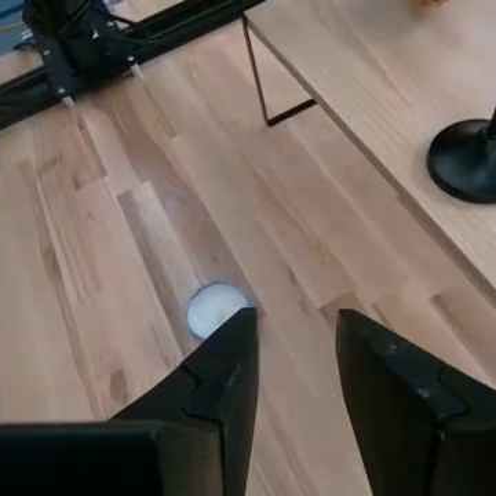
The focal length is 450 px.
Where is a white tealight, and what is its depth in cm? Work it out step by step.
Location: (218, 301)
Edges: (189, 325), (236, 288)
Apparent size = √((236 − 189)² + (325 − 288)²) = 60 px
Physical size ≈ 5.3 cm
Depth = focal length × physical size / apparent size = 450 × 5.3 / 60 = 39.8 cm
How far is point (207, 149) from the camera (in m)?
0.55
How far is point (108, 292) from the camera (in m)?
0.47
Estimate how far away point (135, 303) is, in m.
0.46
